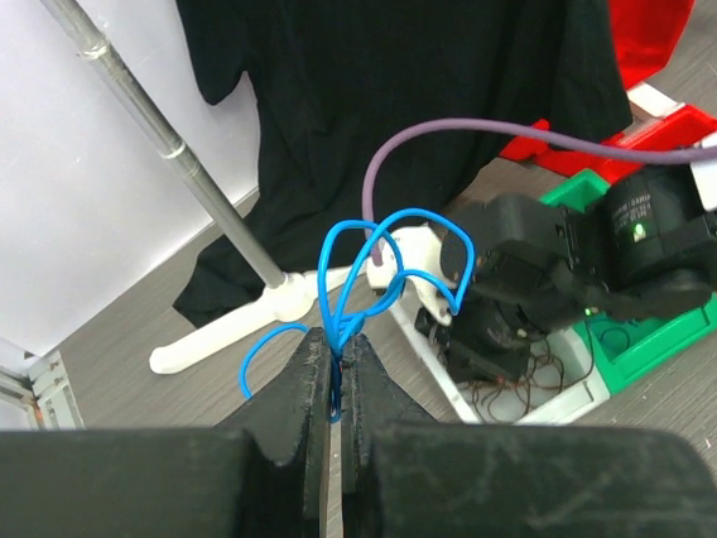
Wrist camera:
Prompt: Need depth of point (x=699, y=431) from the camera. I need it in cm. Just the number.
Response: 47.0

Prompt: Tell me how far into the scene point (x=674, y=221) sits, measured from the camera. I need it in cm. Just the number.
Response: 30.4

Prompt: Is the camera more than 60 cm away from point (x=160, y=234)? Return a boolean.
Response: True

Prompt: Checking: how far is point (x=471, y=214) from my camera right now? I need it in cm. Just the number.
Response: 35.4

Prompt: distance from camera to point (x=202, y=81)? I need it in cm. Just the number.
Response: 64.4

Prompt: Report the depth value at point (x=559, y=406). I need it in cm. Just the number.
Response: 48.1

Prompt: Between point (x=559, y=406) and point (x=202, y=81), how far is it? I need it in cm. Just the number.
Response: 52.5

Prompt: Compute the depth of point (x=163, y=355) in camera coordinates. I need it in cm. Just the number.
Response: 65.2

